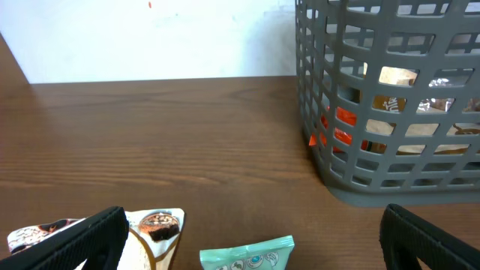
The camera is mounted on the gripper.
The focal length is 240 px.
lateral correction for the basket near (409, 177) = right: 16.3 centimetres
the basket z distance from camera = 23.3 centimetres
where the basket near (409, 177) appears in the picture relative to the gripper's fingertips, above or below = above
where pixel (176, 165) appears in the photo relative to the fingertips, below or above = above
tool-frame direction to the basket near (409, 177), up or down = down
